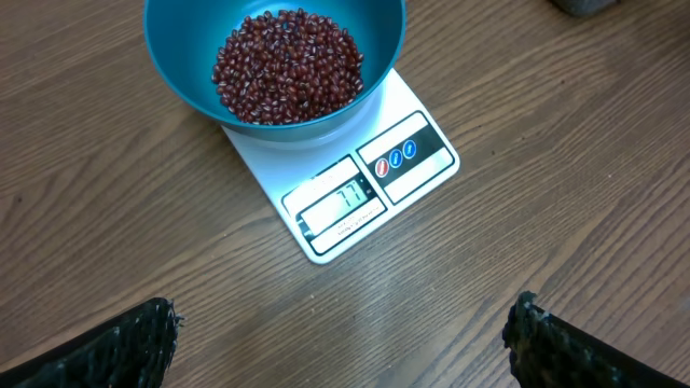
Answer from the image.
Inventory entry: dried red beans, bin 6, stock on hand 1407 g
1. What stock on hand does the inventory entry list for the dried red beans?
1407 g
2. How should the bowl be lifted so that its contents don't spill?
Grip it firmly by the rim and lift it slowly, keeping it level.
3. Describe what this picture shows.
A teal bowl of small dark red beans sits on a white digital kitchen scale on a brown wood-grain surface, with dark gripper tips at the bottom corners.
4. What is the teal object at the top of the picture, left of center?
A bowl
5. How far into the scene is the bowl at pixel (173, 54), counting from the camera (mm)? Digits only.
232
